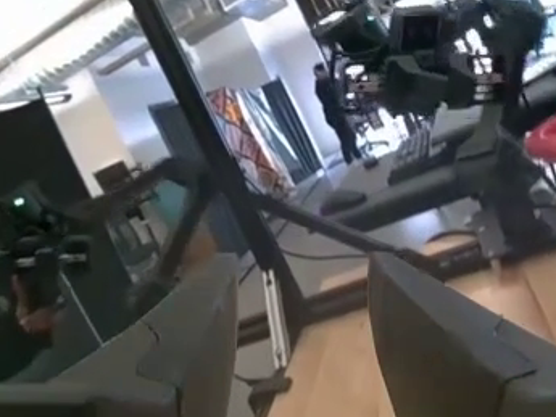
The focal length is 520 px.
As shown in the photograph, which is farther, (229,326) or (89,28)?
(89,28)

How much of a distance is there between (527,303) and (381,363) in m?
0.597

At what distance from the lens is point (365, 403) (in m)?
0.587

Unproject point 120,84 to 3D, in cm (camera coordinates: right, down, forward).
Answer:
(-173.7, -136.3, 556.5)

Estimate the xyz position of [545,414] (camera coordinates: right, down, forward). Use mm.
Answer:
(27, 21, 54)

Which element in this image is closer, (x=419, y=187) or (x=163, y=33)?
(x=163, y=33)

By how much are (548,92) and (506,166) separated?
36.1cm

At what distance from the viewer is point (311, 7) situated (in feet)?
20.728

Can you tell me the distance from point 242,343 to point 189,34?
580.7 cm

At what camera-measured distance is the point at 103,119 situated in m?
5.466

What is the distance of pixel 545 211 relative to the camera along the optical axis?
2.468ft

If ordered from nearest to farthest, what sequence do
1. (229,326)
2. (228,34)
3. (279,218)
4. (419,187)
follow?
1. (229,326)
2. (279,218)
3. (419,187)
4. (228,34)

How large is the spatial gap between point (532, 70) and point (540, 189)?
0.439 meters

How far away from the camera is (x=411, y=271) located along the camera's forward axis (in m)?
0.097

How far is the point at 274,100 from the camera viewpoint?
20.276ft

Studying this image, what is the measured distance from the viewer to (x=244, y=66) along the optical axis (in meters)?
6.269

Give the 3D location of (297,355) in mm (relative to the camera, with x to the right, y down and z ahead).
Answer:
(27, 215, 779)

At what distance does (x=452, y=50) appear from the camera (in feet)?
1.891

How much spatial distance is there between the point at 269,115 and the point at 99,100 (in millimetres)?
1953

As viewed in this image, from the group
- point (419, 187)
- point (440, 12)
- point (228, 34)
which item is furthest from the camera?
point (228, 34)

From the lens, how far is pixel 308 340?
802 mm

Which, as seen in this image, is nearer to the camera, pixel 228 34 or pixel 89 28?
pixel 89 28
